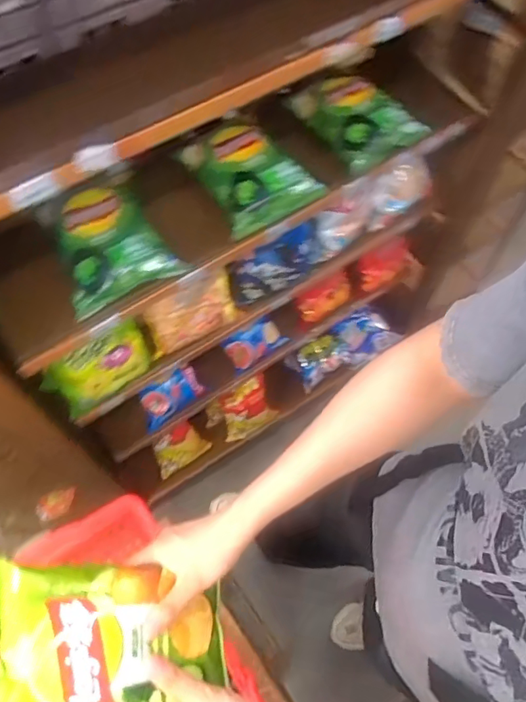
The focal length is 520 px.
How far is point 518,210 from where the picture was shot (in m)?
1.62

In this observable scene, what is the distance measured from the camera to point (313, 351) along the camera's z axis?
5.045ft

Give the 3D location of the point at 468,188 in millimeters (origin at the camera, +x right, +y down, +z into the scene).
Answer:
(565, -442, 1421)

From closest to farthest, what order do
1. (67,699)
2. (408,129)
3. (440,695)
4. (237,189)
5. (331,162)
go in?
(67,699), (440,695), (237,189), (408,129), (331,162)

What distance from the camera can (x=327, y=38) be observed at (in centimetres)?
77.3

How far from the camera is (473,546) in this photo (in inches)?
15.98

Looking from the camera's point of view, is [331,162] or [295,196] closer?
[295,196]

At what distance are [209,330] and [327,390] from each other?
0.68 meters

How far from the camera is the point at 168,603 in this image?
47.1 cm

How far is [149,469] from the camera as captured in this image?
4.746 feet

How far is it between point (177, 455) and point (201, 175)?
82.7 centimetres

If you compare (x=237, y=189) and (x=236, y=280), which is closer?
(x=237, y=189)

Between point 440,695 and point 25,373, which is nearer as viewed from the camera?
point 440,695

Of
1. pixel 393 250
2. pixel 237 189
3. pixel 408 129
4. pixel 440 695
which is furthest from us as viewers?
pixel 393 250

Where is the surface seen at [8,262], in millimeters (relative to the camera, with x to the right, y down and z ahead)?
(-416, -143, 889)

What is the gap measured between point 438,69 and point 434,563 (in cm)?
128.9

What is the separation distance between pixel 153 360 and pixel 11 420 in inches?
13.34

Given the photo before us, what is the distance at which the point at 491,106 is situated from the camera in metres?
1.14

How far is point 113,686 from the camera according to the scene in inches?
16.86

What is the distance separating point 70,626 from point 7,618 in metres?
0.05

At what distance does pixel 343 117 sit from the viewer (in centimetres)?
97.5

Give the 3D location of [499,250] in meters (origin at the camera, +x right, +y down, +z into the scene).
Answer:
(0.787, -0.332, 1.705)
